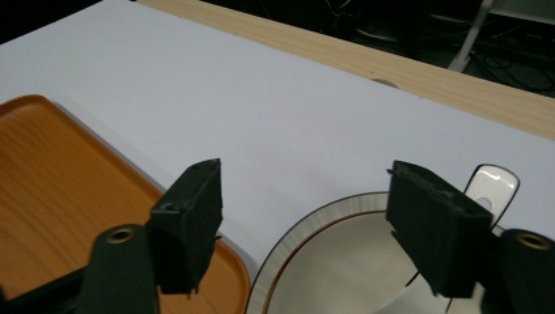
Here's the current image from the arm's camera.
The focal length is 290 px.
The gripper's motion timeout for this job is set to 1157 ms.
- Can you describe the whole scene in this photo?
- Two black gripper fingers reach over a white tabletop with a light wood edge. A brown wood-look tray lies on the left, and a pale round dish with a patterned rim sits at the bottom right with a white spoon-like utensil resting in it. Behind the table is a dark area with cables and a light-coloured leg or post.
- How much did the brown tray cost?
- The photo can't tell us its price.
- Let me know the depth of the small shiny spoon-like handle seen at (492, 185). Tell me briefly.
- Around 5 inches.
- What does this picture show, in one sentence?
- It shows a black gripper above a white table holding a brown tray and a pale dish with a utensil in it.
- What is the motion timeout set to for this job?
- 1157 ms
